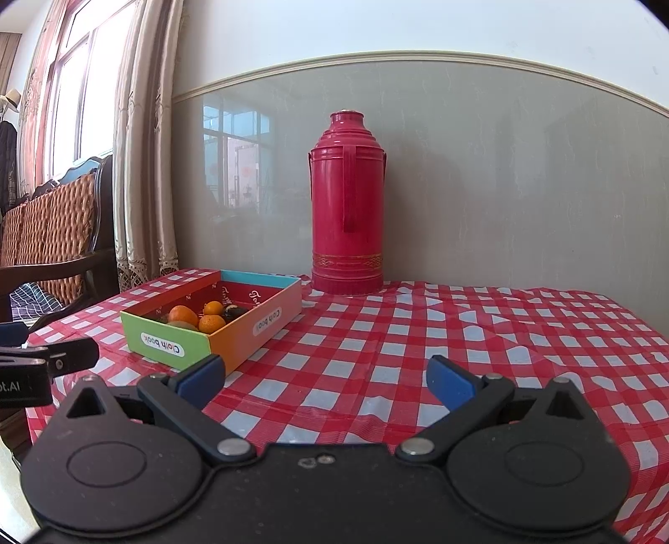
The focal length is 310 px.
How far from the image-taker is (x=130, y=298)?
1.719ft

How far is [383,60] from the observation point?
54.6cm

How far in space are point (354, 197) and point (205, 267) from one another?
0.498 meters

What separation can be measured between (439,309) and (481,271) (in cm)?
21.6

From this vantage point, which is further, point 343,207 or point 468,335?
point 343,207

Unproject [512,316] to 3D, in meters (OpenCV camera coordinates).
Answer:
(0.295, 0.053, 0.430)

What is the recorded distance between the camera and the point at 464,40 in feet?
1.579

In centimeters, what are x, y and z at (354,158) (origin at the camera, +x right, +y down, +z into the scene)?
(4.4, -19.3, 45.6)

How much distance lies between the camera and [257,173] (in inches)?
27.46

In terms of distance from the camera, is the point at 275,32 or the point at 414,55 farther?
the point at 275,32

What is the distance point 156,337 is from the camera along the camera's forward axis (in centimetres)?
29.6

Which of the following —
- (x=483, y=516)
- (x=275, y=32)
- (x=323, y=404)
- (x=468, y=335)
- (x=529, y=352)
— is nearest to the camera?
(x=483, y=516)

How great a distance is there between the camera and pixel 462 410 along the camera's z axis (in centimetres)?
6.9

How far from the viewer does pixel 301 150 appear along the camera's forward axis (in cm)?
65.3

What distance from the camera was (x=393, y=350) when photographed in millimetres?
353

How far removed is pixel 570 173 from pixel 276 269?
2.361 feet

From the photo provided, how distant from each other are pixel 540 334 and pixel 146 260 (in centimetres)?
87.4

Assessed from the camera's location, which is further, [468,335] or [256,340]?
[468,335]

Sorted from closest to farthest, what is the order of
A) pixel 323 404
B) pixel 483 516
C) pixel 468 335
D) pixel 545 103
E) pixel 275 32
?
pixel 483 516 → pixel 323 404 → pixel 468 335 → pixel 545 103 → pixel 275 32

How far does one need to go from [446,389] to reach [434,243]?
21.85 inches

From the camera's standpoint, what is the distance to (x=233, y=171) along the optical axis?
2.345 feet

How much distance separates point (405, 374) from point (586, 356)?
0.250m

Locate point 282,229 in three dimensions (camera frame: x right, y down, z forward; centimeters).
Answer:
(-10.2, -12.3, 71.2)
